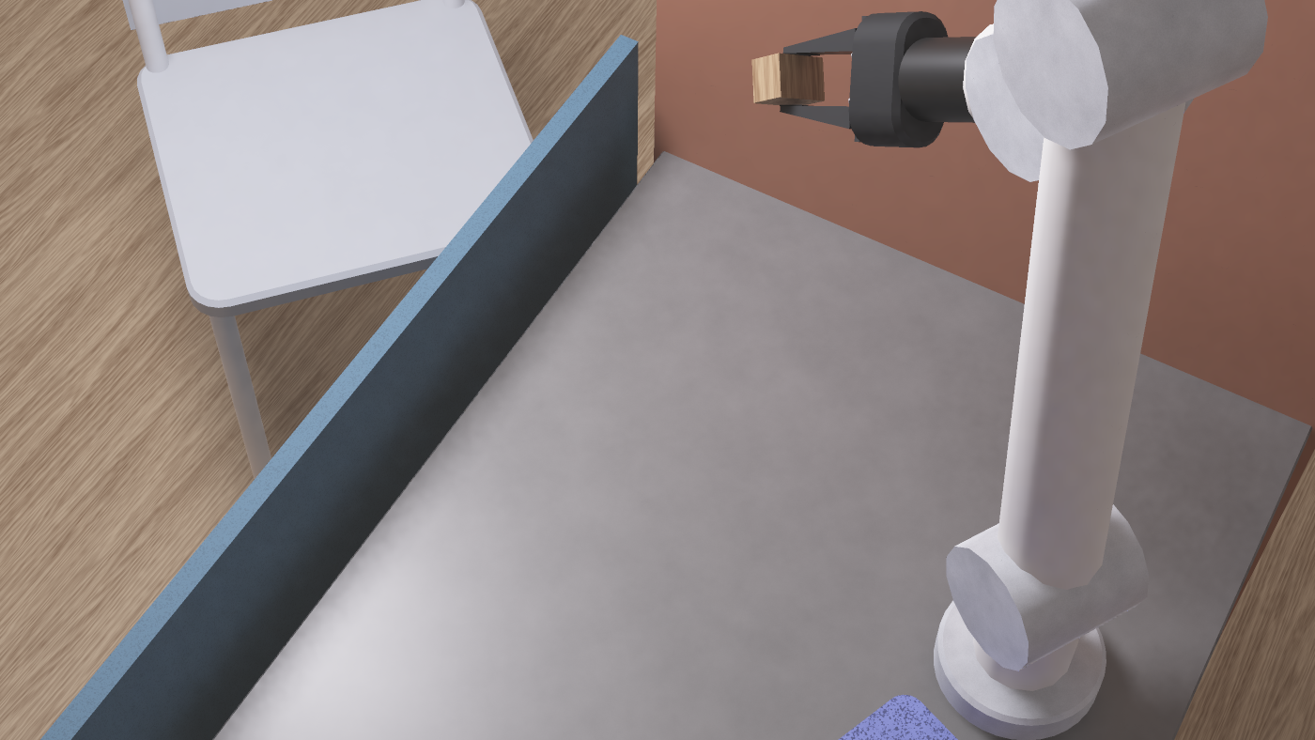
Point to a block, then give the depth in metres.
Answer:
[788,80], 1.564 metres

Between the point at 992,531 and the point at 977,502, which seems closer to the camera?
the point at 992,531

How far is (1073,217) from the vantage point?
121.7 centimetres

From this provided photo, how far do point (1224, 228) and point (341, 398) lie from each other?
76.9 centimetres

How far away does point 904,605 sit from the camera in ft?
5.550

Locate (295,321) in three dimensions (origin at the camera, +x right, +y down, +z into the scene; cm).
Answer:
(-51.3, -6.9, 278.8)

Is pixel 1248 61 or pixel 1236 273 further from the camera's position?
pixel 1236 273

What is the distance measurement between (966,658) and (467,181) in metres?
0.977

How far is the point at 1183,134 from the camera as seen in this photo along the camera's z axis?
1.634 metres

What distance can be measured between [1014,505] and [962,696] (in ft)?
0.764

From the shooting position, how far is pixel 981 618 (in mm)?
1537

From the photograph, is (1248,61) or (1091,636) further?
(1091,636)

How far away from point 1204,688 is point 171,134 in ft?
4.745

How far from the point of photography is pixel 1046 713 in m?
1.594

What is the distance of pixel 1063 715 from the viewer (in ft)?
5.232

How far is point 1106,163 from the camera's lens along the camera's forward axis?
117.6cm

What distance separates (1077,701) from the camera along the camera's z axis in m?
1.600

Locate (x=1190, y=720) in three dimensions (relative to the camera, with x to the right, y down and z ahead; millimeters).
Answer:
(660, 435, 2437)
